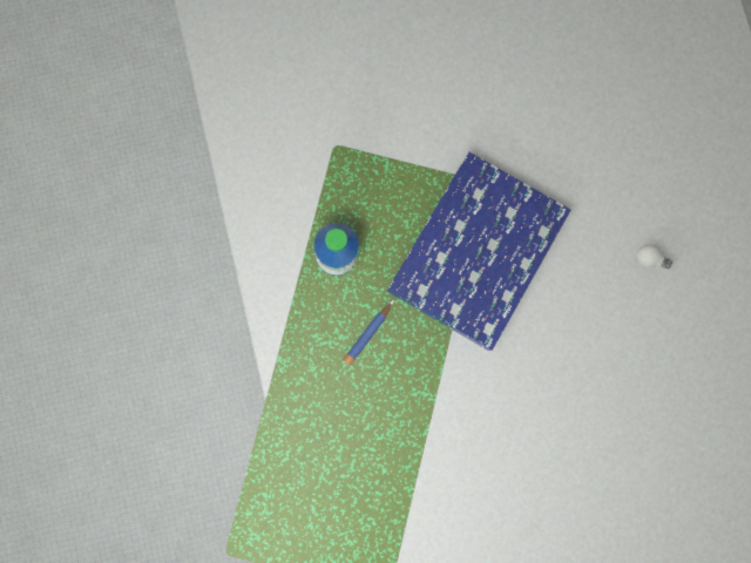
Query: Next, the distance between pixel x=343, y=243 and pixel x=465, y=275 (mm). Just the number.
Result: 222
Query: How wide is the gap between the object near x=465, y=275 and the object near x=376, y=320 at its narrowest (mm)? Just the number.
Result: 7
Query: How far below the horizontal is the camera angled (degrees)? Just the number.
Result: 83
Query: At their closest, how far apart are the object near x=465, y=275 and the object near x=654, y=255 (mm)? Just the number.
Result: 126
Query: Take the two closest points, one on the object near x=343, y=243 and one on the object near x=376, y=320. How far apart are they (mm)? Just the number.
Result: 80
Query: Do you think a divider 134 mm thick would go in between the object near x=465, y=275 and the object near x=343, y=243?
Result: no
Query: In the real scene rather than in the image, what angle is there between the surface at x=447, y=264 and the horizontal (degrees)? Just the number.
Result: 0
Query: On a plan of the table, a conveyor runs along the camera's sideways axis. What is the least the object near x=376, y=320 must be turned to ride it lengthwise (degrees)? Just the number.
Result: 53
